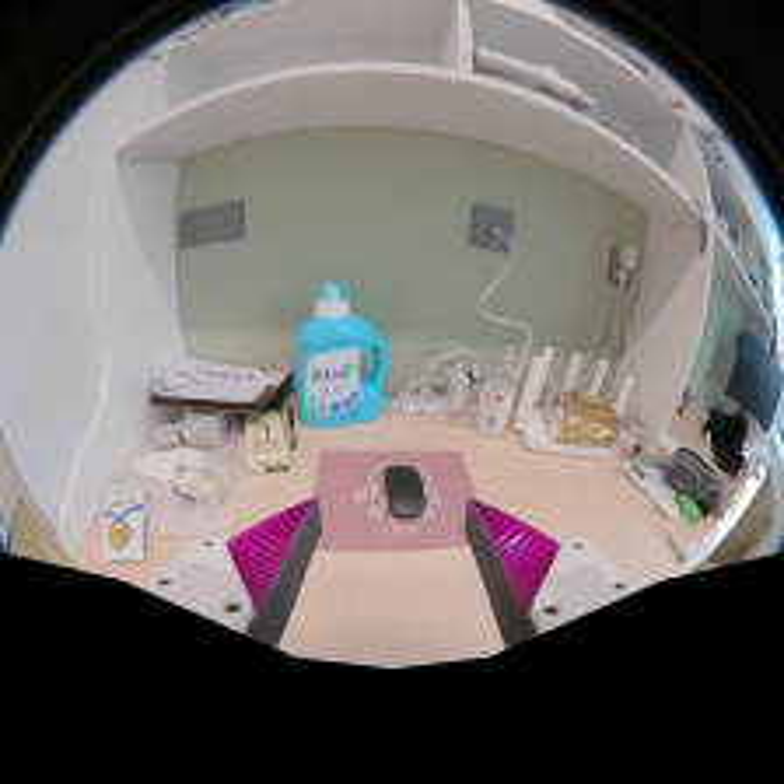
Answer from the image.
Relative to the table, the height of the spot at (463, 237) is 38 centimeters.
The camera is 37 centimeters above the table.
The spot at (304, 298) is 23 centimeters above the table.
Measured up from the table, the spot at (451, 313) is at 21 centimeters.
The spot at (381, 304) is 22 centimeters above the table.
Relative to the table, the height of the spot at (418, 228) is 38 centimeters.
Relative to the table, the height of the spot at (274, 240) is 35 centimeters.
